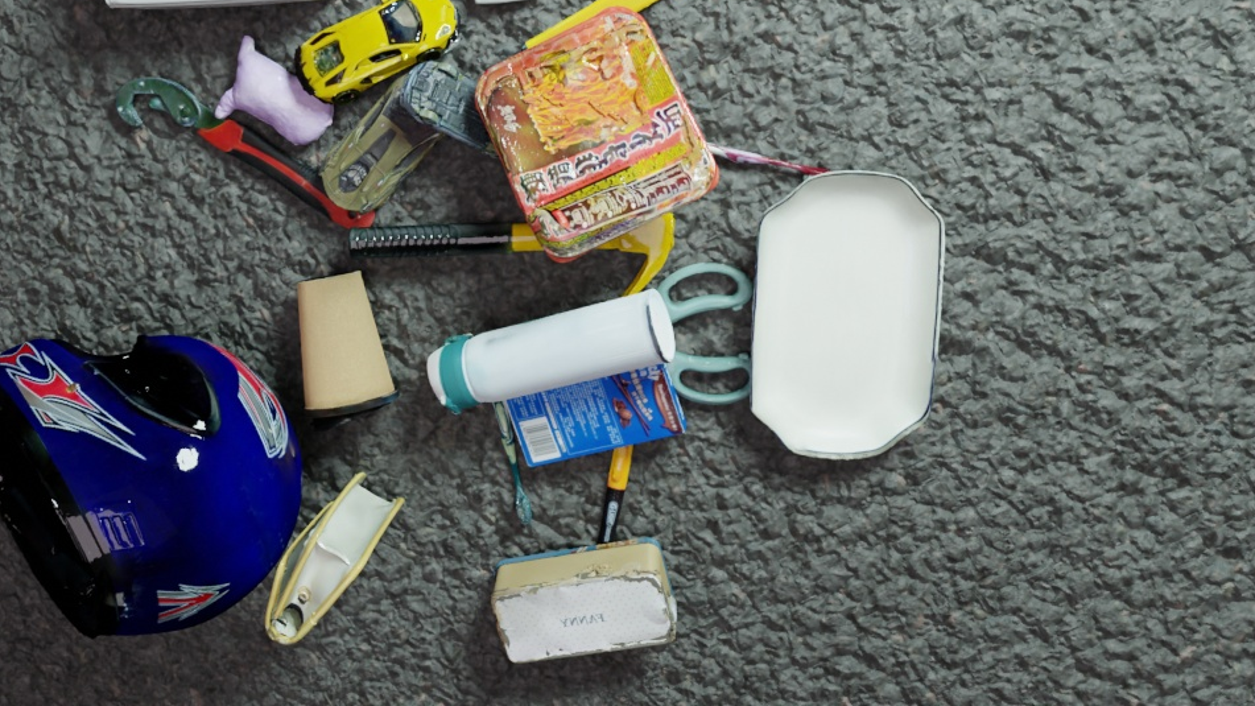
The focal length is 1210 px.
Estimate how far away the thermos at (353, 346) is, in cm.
114.1
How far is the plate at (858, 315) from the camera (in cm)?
107.7
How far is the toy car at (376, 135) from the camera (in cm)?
111.1
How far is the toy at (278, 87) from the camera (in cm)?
112.2
